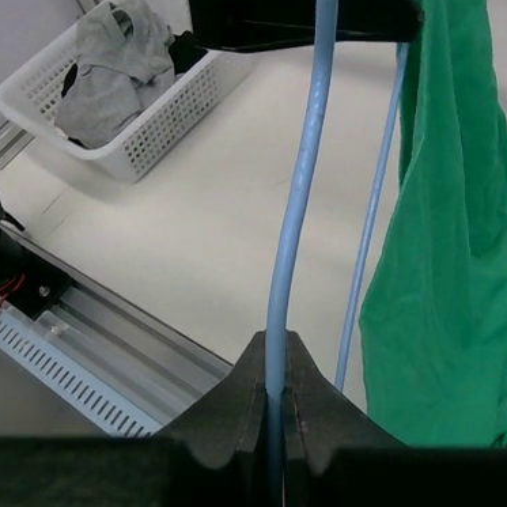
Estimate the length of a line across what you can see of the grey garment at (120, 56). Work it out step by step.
True size ≈ 19.5 cm
Edge pixels: (56, 116), (162, 19)
Size in the image = √((162 - 56)² + (116 - 19)²) = 144 px
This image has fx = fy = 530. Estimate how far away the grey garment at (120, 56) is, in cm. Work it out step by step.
Depth = focal length · true size / size in the image = 530 · 19.5 / 144 = 71.8 cm
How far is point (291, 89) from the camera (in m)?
0.786
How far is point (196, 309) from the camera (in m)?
0.619
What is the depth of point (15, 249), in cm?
66.5
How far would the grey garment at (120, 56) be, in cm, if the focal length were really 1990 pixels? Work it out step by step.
Depth = focal length · true size / size in the image = 1990 · 19.5 / 144 = 269.5 cm
